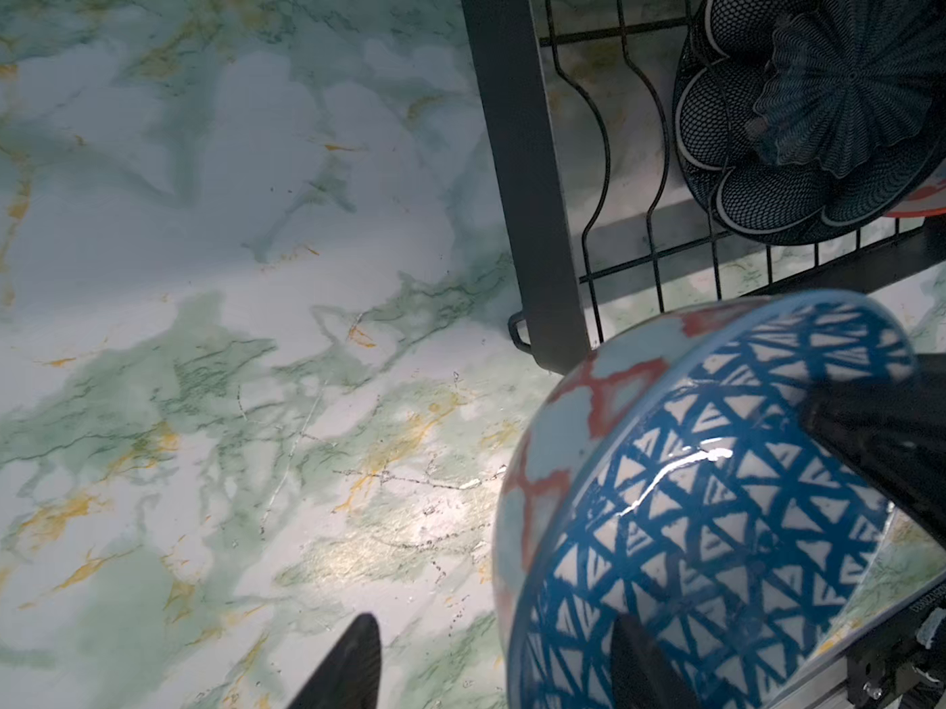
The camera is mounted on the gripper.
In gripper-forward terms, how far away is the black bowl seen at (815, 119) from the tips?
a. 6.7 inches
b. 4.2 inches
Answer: a. 6.7 inches
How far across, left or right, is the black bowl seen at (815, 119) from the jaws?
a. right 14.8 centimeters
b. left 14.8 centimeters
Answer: a. right 14.8 centimeters
